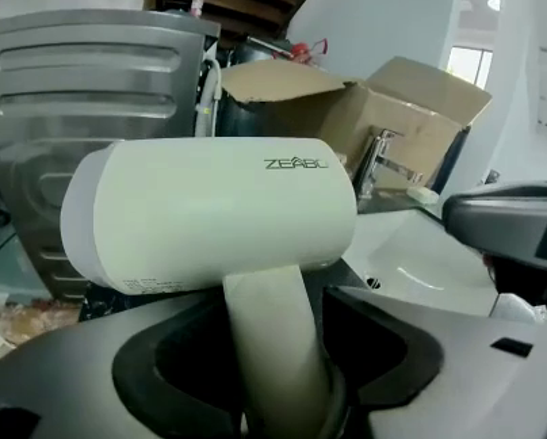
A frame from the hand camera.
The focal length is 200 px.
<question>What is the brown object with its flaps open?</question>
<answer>It is an open cardboard box.</answer>
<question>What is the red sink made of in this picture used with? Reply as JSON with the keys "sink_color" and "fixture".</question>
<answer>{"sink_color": "white, not red", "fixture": "metal faucet"}</answer>
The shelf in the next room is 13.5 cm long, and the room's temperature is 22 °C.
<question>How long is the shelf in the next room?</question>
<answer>13.5 cm</answer>
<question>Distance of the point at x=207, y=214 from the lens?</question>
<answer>Somewhere near 8.3cm.</answer>
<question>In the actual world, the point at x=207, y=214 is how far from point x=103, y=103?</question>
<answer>That's roughly 43.2cm.</answer>
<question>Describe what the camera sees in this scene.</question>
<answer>A gripper is holding a pale hair dryer in front of a white sink with a metal faucet. Behind it are an open cardboard box and a grey panel with ridges. White walls and a bright window can be seen in the background.</answer>
